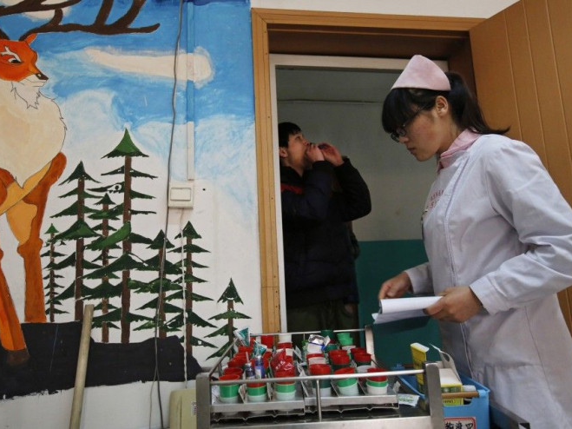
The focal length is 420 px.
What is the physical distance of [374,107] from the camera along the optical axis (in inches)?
117

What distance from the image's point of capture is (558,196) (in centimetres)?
81

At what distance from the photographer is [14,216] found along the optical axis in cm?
123

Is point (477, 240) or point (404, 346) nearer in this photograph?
point (477, 240)

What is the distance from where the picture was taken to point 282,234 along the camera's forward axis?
4.65 feet

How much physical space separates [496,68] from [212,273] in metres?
1.15

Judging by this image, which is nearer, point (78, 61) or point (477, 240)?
point (477, 240)

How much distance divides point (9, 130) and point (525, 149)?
1403 mm

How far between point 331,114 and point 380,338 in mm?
1532

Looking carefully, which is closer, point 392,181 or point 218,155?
point 218,155

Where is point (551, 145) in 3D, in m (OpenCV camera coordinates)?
(0.78, -0.20, 1.22)

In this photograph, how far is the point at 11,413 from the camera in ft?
3.78

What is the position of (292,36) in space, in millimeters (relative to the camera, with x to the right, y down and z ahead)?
(22, -634, 1490)

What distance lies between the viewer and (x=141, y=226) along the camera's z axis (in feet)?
4.14

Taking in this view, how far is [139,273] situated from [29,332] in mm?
339

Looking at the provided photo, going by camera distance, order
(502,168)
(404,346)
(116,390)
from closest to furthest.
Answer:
(502,168), (116,390), (404,346)

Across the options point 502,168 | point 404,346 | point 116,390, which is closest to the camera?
point 502,168

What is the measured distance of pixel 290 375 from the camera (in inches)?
27.6

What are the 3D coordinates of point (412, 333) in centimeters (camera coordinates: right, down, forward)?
(79, 74, 261)

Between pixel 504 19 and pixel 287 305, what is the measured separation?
1.20 metres

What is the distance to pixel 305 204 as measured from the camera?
1445 mm

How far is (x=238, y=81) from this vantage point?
1.36m

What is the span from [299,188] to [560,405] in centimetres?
102
